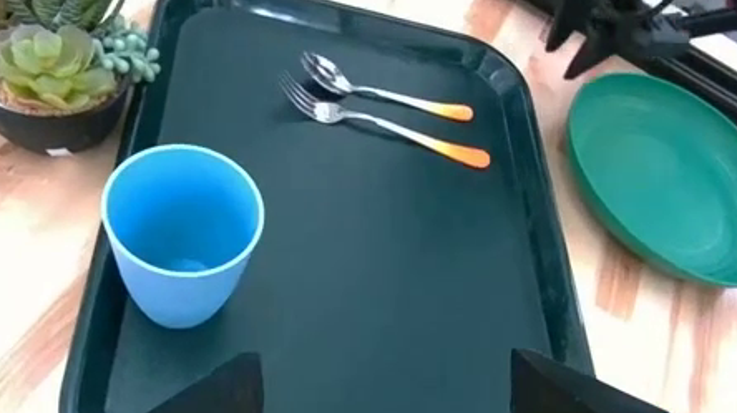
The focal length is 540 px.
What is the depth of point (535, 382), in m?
0.094
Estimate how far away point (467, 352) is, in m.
0.403
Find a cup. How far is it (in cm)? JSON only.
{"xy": [185, 226], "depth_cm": 33.7}
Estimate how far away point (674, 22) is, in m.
0.463
